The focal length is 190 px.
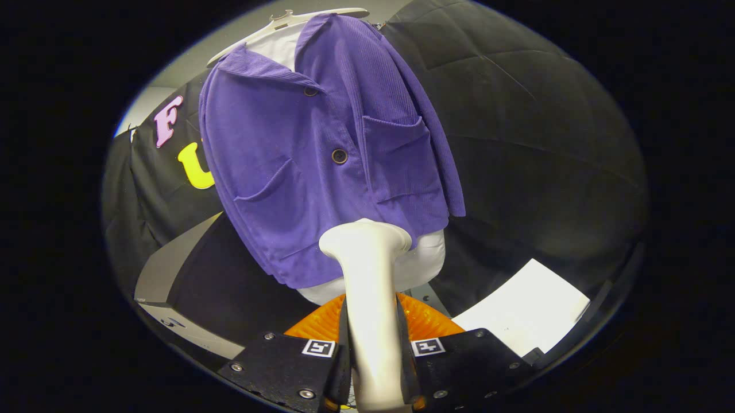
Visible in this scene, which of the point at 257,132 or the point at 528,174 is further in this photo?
the point at 528,174

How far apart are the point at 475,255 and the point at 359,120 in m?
0.88

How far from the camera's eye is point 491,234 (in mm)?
678

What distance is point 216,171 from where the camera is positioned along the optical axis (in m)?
0.23

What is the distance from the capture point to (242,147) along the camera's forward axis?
217 millimetres

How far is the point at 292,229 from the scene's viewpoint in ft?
0.94

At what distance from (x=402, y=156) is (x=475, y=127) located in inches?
19.66

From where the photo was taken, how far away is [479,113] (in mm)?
485

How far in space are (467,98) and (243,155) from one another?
710 millimetres

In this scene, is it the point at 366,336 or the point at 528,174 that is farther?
the point at 528,174

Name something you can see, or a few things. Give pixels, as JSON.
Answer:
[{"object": "dark counter", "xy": [230, 287]}]

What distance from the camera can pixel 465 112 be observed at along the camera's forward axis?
534mm

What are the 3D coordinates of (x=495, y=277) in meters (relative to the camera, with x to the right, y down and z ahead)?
(0.592, 0.350, 0.721)

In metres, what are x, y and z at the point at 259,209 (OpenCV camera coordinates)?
(-0.180, -0.009, 0.260)

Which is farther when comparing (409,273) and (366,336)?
(409,273)

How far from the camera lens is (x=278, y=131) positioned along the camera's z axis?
22.1 centimetres

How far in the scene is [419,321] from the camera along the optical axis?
91 millimetres

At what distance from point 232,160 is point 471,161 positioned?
2.436 ft
